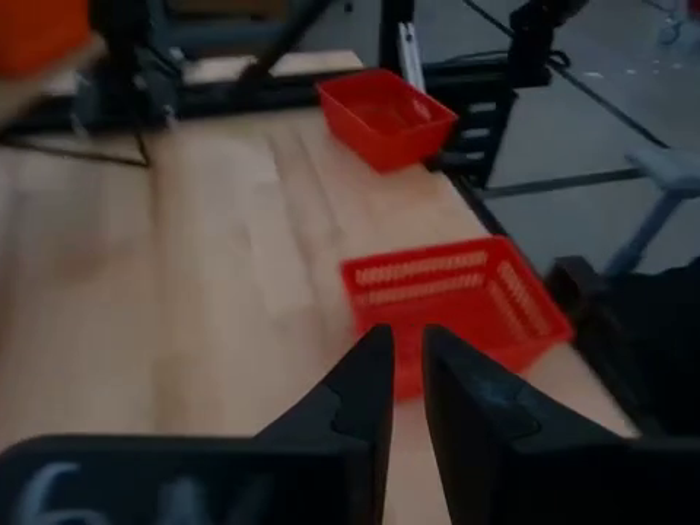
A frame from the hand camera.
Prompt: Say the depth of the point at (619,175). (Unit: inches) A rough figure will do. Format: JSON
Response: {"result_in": 85}

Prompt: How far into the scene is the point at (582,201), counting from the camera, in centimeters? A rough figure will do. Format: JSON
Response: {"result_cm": 202}

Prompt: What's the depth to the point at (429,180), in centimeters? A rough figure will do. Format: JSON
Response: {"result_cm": 57}

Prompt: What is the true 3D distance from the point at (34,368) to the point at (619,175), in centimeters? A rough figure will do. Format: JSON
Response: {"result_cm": 240}

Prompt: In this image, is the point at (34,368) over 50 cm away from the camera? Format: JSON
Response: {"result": false}

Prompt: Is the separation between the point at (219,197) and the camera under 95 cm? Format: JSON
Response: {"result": true}

